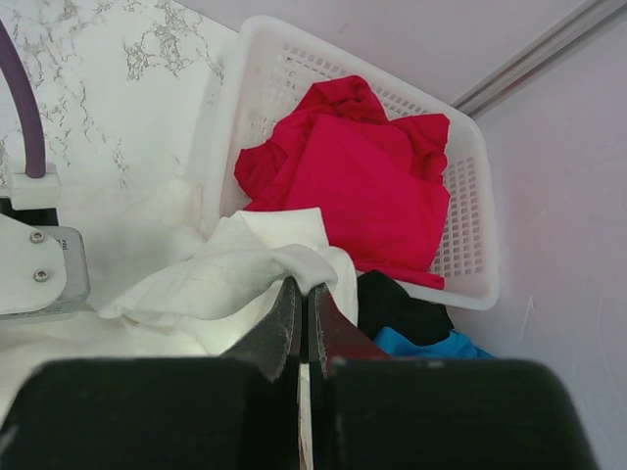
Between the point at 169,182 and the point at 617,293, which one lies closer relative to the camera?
the point at 617,293

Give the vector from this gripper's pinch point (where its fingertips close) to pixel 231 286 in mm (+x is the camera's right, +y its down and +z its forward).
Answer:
(-30, 0, 6)

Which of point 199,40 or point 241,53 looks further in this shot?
point 199,40

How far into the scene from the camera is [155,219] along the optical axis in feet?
1.238

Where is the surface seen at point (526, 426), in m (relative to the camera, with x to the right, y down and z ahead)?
(0.017, 0.015, 0.030)

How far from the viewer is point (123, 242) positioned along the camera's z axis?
0.354 m

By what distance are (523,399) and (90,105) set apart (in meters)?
0.460

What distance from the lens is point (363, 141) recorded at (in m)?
0.468

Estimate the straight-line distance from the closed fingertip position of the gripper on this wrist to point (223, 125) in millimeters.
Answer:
231

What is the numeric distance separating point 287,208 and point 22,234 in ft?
0.908

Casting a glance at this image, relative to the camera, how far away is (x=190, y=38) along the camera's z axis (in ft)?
1.541

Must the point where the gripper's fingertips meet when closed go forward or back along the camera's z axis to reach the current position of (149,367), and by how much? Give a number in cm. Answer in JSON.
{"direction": "back", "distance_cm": 11.5}

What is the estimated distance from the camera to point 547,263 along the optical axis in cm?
39.9

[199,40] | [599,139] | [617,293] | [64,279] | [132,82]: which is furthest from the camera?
[199,40]

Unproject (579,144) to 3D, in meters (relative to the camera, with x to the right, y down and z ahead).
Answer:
(0.284, -0.097, 0.401)

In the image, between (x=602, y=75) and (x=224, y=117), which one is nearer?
(x=224, y=117)

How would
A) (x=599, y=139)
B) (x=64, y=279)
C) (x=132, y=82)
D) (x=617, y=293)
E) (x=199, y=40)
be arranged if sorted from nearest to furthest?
(x=64, y=279) → (x=617, y=293) → (x=599, y=139) → (x=132, y=82) → (x=199, y=40)

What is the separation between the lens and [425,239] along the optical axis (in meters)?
0.488

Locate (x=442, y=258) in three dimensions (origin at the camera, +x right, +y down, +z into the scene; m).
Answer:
(0.170, 0.030, 0.499)

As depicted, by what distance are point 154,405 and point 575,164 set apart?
0.478 meters

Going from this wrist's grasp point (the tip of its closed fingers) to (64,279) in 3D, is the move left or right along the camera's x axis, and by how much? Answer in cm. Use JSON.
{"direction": "left", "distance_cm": 11.3}

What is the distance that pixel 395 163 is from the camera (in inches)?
19.40

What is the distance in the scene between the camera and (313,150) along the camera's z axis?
1.460ft

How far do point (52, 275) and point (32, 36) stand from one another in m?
0.347

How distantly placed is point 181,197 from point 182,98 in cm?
12.5

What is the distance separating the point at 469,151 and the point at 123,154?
426mm

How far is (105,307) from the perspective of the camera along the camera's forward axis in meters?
0.322
